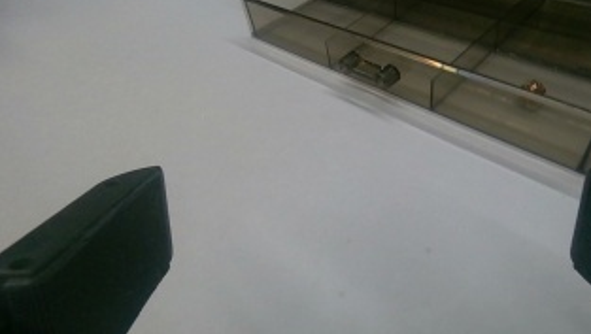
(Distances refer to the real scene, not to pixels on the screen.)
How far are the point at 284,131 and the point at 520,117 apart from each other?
0.360ft

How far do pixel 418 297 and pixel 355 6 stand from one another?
0.220 metres

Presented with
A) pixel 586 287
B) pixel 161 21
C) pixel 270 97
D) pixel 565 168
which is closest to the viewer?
pixel 586 287

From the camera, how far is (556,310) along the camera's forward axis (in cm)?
12.6

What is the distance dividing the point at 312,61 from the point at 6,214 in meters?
0.177

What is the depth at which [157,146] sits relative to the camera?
219 mm

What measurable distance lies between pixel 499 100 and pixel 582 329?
0.295 feet

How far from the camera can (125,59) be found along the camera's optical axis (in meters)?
0.296

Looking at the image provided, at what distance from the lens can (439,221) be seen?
0.514 feet

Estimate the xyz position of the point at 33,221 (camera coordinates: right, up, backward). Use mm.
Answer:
(-118, -25, -194)

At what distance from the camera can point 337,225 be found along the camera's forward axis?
164 millimetres

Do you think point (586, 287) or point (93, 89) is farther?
point (93, 89)

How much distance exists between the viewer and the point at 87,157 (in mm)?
222

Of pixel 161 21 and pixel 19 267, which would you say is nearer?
pixel 19 267

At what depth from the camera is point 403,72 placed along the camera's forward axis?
19.8cm

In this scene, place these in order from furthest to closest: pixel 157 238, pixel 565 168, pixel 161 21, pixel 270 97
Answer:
pixel 161 21 → pixel 270 97 → pixel 565 168 → pixel 157 238

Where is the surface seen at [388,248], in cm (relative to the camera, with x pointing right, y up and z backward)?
(3.5, -3.0, -15.3)

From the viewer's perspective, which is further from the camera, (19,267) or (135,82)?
(135,82)

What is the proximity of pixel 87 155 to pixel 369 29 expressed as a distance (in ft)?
0.604

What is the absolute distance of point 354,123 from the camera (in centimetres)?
20.6

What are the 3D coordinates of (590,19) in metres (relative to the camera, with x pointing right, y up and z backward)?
(0.154, 0.077, -0.200)

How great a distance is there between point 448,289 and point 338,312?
0.125ft

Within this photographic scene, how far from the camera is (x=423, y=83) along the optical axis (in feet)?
0.633
